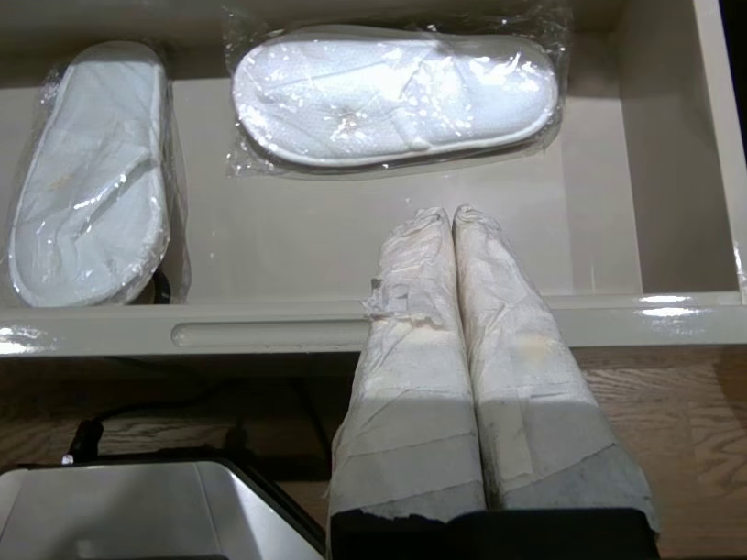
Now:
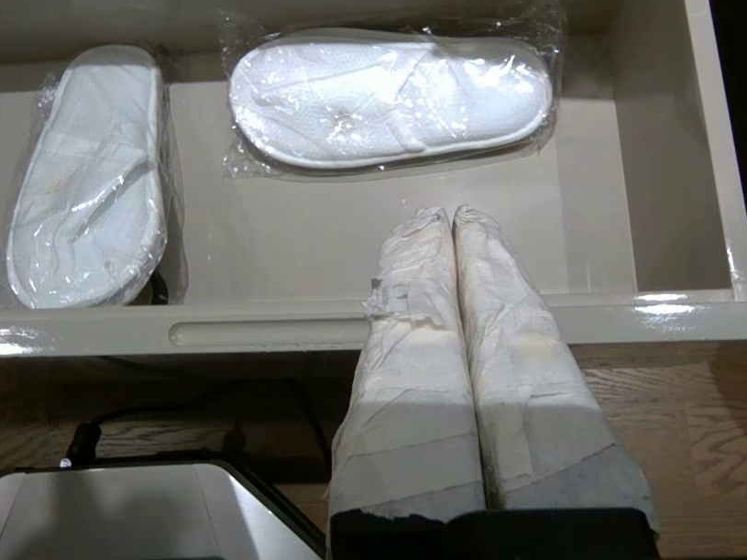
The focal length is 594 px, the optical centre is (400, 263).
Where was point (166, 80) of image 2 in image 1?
[169, 77]
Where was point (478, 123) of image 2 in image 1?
[483, 121]
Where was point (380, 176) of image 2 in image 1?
[384, 174]
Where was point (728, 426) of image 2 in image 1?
[731, 427]
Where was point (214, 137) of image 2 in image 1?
[217, 134]
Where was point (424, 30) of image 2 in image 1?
[429, 28]
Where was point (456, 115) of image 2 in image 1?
[461, 113]
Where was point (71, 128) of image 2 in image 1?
[74, 125]
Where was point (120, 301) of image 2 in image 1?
[122, 300]
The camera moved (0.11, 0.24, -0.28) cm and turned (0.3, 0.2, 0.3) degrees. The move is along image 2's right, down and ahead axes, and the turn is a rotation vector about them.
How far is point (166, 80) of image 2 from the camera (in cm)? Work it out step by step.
In image 1: (169, 77)
Lens distortion: small
Without the rotation = (169, 77) rotated by (-0.3, -0.2, -0.3) degrees = (166, 81)
Parallax in y = 81 − 80 = 1 px, too small to triangulate
Estimated depth ≈ 55.7 cm
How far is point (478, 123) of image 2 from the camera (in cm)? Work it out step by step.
In image 1: (483, 121)
Lens distortion: small
Without the rotation = (483, 121) rotated by (-0.3, -0.2, -0.3) degrees = (480, 124)
Parallax in x = 480 − 478 = 2 px, too small to triangulate
Estimated depth ≈ 50.5 cm
